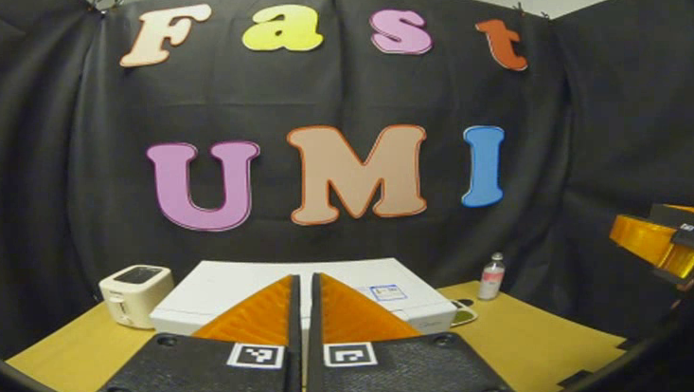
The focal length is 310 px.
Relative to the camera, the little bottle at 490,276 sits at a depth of 62.8 centimetres.
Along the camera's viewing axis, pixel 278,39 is 61.8 centimetres out.
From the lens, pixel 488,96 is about 74.3 centimetres away.
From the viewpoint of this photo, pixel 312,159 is 66.1 centimetres away.
